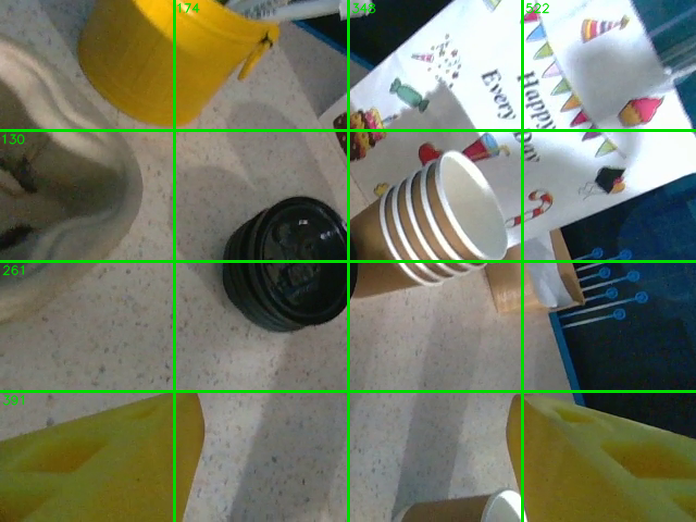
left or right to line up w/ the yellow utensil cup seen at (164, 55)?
left
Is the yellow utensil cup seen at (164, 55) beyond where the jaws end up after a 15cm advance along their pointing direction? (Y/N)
Y
